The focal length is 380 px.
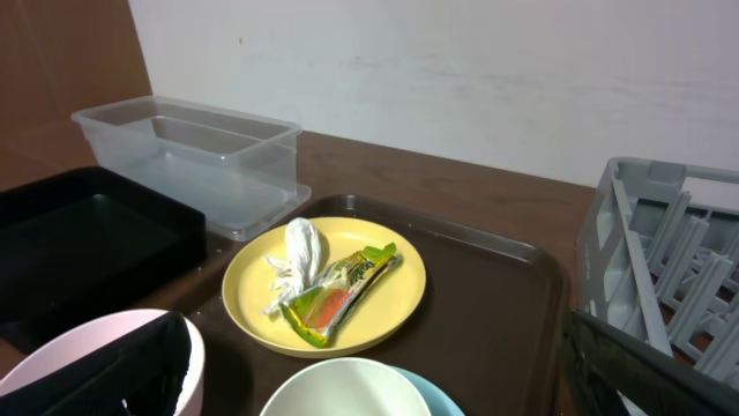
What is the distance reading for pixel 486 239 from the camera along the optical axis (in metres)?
0.414

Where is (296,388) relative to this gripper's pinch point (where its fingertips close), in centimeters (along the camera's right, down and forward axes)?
(-3.3, 5.1, 8.0)

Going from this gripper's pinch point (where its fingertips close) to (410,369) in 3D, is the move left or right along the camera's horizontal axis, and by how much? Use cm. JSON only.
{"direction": "right", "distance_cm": 3.4}

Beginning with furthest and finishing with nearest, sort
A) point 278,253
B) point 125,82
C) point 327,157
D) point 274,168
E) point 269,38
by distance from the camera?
point 125,82 > point 269,38 > point 327,157 > point 274,168 > point 278,253

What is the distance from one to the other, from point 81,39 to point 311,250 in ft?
2.675

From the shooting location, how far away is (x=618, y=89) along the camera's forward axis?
1.592 ft

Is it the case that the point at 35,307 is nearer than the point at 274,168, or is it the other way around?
the point at 35,307

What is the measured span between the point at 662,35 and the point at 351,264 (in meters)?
0.457

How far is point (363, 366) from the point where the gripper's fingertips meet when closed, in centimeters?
9.9

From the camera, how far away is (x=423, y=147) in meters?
0.656

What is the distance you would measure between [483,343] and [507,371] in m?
0.028

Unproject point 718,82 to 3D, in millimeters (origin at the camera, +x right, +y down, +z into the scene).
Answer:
(414, -145, 437)

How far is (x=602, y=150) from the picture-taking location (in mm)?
524

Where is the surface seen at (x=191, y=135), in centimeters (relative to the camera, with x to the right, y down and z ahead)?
(-27.6, -11.1, 58.8)

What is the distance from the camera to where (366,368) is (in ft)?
0.600

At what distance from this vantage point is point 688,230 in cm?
31.6

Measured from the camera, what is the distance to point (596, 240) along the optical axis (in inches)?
13.40

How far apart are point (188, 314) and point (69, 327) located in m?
0.089

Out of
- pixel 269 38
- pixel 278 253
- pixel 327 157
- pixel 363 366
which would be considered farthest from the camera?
pixel 269 38

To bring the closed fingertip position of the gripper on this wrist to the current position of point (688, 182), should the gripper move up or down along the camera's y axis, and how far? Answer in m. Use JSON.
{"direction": "up", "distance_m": 0.060}

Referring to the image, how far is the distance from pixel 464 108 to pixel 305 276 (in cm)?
39.2

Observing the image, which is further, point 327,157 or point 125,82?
point 125,82

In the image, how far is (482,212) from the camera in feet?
1.606

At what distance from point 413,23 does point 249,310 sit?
0.482m

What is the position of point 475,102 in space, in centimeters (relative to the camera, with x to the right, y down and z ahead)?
(17.0, -16.2, 58.1)

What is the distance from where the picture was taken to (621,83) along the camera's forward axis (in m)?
0.481

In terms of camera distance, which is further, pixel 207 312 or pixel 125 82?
pixel 125 82
